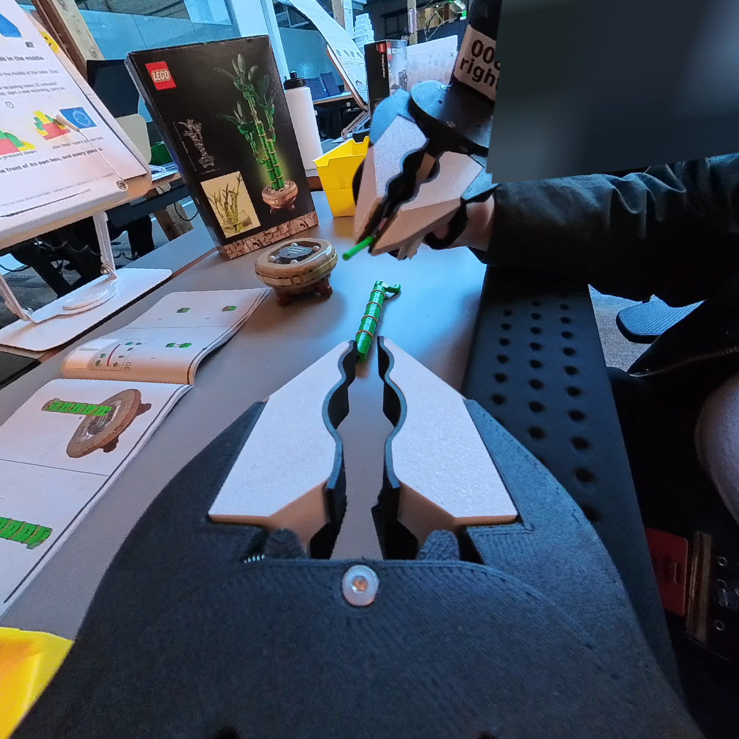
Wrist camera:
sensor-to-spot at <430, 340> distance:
30.9 cm
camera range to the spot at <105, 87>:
133.5 cm
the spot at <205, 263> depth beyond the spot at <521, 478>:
48.8 cm
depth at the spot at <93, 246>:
154.0 cm
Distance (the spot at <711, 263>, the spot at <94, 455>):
57.2 cm
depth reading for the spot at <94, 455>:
26.1 cm
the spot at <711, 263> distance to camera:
28.5 cm
